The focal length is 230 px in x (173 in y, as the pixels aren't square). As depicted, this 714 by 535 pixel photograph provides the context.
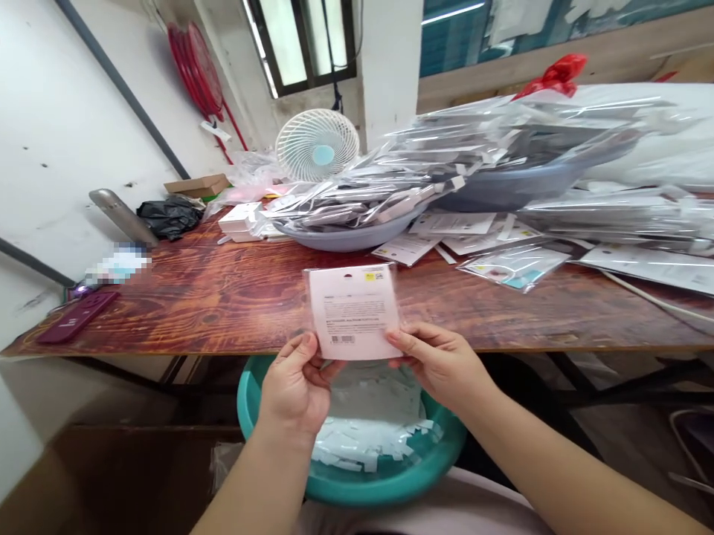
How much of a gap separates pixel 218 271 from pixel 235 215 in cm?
22.9

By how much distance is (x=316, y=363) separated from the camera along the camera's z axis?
28.0 cm

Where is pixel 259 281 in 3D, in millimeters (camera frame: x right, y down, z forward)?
(-210, 39, 470)

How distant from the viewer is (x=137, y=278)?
523 mm

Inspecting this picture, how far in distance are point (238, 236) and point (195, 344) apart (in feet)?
1.342

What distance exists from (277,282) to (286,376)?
0.917ft

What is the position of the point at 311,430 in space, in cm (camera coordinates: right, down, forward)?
(-4.3, 20.5, 21.6)

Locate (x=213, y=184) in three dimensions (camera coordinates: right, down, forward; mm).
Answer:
(-558, -436, 815)

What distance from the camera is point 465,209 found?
61.3 cm

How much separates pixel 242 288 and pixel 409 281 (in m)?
0.330

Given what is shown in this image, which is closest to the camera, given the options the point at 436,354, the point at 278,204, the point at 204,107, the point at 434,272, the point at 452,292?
the point at 436,354

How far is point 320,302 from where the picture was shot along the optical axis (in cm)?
25.3

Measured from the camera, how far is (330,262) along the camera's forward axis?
50.8 centimetres

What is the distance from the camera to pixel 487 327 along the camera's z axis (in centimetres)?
35.6

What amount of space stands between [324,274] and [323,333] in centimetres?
8.5

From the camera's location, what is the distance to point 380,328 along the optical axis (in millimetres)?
250

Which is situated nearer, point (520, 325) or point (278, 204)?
point (520, 325)

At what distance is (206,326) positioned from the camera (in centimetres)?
37.2

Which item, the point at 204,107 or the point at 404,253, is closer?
the point at 404,253

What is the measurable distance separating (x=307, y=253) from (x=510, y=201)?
16.97 inches

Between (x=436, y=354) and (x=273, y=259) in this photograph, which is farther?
(x=273, y=259)

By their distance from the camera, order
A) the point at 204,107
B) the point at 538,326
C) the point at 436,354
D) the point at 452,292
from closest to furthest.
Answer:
the point at 436,354
the point at 538,326
the point at 452,292
the point at 204,107

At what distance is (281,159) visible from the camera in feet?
1.839
